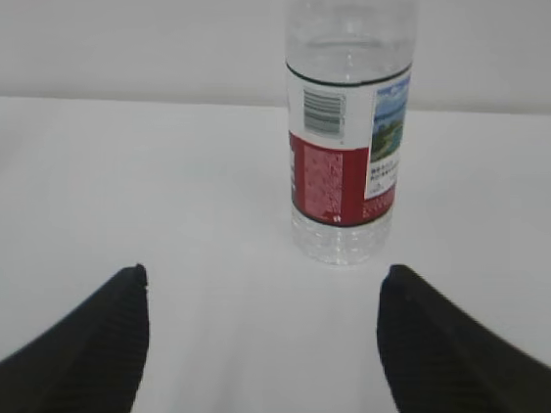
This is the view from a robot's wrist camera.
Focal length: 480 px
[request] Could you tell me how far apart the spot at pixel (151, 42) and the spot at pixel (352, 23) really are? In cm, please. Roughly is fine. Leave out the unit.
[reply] 31
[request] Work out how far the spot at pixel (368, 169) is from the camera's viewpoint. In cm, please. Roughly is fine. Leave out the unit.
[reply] 25
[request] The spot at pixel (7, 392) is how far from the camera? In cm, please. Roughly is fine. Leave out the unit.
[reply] 7
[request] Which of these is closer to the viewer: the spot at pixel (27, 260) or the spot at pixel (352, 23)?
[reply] spot at pixel (352, 23)
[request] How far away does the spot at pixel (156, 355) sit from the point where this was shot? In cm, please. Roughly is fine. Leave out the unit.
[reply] 25
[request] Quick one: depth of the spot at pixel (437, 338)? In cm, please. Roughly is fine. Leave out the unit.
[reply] 9
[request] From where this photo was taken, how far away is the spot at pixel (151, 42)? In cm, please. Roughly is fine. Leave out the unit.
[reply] 46
